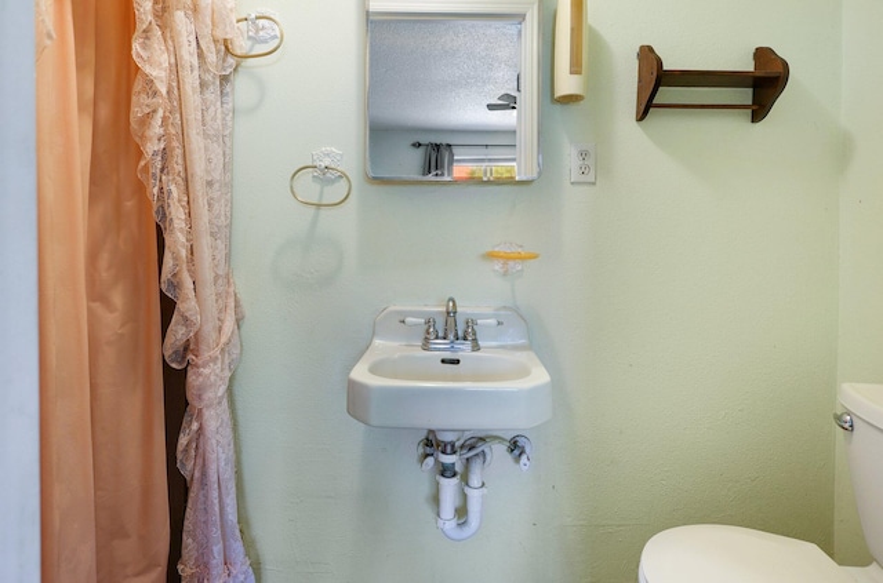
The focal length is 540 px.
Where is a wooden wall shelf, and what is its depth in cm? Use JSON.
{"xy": [715, 79], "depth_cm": 148.6}
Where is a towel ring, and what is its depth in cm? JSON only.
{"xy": [323, 172], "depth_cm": 154.3}
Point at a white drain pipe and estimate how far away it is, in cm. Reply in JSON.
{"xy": [450, 498], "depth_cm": 145.6}
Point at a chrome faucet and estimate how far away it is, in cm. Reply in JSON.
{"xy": [450, 331], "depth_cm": 149.2}
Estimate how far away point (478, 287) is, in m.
1.56
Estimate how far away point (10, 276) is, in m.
0.64
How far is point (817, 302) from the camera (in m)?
1.55
